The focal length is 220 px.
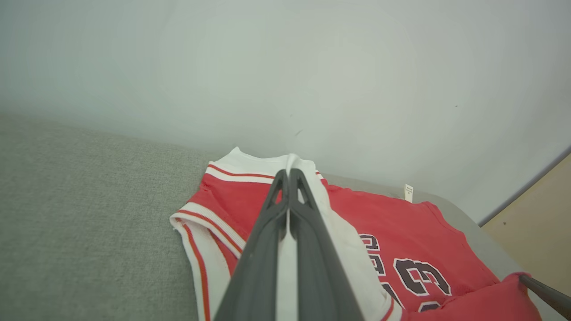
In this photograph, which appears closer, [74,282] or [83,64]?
[74,282]

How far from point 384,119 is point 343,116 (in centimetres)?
11.0

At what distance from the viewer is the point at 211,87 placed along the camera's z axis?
0.370 m

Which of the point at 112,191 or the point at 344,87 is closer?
the point at 112,191

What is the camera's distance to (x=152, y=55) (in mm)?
322

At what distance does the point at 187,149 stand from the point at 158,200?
11.2 cm

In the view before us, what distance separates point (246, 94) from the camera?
39.3cm

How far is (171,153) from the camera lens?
0.259 meters

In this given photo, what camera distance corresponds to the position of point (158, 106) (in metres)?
0.366

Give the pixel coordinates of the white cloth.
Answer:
[287,268]

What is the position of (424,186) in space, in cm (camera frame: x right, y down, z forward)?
(45.5, 5.5, 69.5)

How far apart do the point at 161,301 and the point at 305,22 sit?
1.321ft

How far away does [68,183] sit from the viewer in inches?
6.38

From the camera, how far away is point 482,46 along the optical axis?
433mm

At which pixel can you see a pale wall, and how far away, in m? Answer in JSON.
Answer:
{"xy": [312, 67], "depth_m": 0.392}

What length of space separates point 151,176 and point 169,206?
45 millimetres

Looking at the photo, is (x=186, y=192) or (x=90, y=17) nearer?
(x=186, y=192)

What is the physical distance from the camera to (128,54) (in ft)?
1.027

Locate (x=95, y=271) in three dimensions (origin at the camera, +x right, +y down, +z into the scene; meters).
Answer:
(-0.114, 0.061, 0.124)
